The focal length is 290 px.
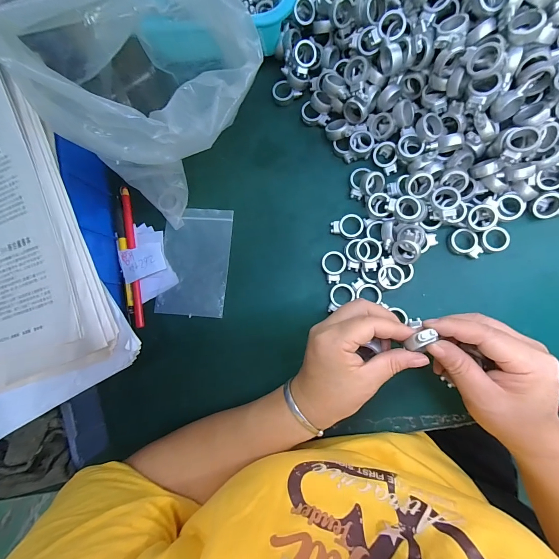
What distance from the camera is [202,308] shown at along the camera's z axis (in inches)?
13.13

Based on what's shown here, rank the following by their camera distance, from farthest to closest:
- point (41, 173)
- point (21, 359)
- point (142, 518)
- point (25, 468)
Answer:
point (25, 468) > point (21, 359) > point (41, 173) > point (142, 518)

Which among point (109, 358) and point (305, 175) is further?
point (305, 175)

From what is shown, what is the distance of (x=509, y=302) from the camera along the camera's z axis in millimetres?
298

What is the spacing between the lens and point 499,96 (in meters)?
0.273

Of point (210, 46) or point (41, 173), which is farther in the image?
point (210, 46)

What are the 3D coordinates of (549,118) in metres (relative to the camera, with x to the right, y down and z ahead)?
(0.249, -0.148, 0.271)

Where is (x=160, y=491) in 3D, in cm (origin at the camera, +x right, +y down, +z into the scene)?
(-9.1, 16.3, 22.5)

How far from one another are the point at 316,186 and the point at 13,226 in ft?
0.929

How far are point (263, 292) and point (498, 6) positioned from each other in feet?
1.082

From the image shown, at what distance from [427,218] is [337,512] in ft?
0.881

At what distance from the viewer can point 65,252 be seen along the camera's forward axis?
228mm

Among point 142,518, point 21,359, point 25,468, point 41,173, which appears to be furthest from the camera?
point 25,468

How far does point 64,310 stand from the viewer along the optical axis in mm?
231

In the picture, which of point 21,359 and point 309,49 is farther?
point 309,49

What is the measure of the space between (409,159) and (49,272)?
34.7cm

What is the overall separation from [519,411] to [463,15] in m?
0.335

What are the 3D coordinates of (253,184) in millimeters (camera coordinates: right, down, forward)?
(-31, -112, 349)

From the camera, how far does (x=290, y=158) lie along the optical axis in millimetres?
346

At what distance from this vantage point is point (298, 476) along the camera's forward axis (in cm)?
21.0

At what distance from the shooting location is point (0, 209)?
23.9 centimetres

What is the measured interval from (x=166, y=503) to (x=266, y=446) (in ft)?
0.265

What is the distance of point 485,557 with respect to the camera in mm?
178
